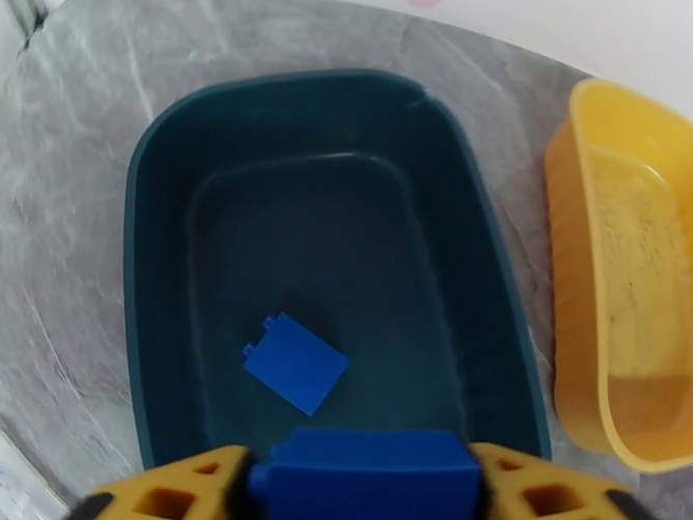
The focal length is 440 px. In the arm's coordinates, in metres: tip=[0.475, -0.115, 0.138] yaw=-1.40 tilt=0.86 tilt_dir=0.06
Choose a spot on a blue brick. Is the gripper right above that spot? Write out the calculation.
Blue brick: at (366, 480)
Where the gripper would land: (371, 463)
Error right in the picture ≈ -0.006 m
Error up in the picture ≈ 0.000 m
Picture right, in the arm's axes = (cos(yaw), sin(yaw)) = (cos(-1.40), sin(-1.40)) = (0.170, -0.985)
Picture up, in the arm's axes = (-sin(yaw), cos(yaw)) = (0.985, 0.170)
Move = error right × picture right + error up × picture up = -0.006 × (0.170, -0.985) + 0.000 × (0.985, 0.170) = (-0.001, 0.006) m
Target = tip + move = (0.475, -0.115) + (-0.001, 0.006) = (0.474, -0.109) m
Distance to move = √((-0.001)² + 0.006²) = 0.006 m
Lined up (within 0.02 m)? 0.006 < 0.02, so yes
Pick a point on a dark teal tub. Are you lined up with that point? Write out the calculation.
Dark teal tub: at (302, 216)
Where the gripper would land: (371, 463)
Error right in the picture ≈ -0.019 m
Error up in the picture ≈ 0.119 m
Picture right, in the arm's axes = (cos(yaw), sin(yaw)) = (cos(-1.40), sin(-1.40)) = (0.170, -0.985)
Picture up, in the arm's axes = (-sin(yaw), cos(yaw)) = (0.985, 0.170)
Move = error right × picture right + error up × picture up = -0.019 × (0.170, -0.985) + 0.119 × (0.985, 0.170) = (0.114, 0.039) m
Target = tip + move = (0.475, -0.115) + (0.114, 0.039) = (0.589, -0.076) m
Distance to move = √(0.114² + 0.039²) = 0.120 m
Lined up (within 0.02 m)? 0.120 ≥ 0.02, so no
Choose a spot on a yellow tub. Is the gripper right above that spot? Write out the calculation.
Yellow tub: at (652, 237)
Where the gripper would land: (371, 463)
Error right in the picture ≈ 0.241 m
Error up in the picture ≈ 0.121 m
Picture right, in the arm's axes = (cos(yaw), sin(yaw)) = (cos(-1.40), sin(-1.40)) = (0.170, -0.985)
Picture up, in the arm's axes = (-sin(yaw), cos(yaw)) = (0.985, 0.170)
Move = error right × picture right + error up × picture up = 0.241 × (0.170, -0.985) + 0.121 × (0.985, 0.170) = (0.160, -0.217) m
Target = tip + move = (0.475, -0.115) + (0.160, -0.217) = (0.635, -0.332) m
Distance to move = √(0.160² + (-0.217)²) = 0.270 m
Lined up (within 0.02 m)? 0.270 ≥ 0.02, so no
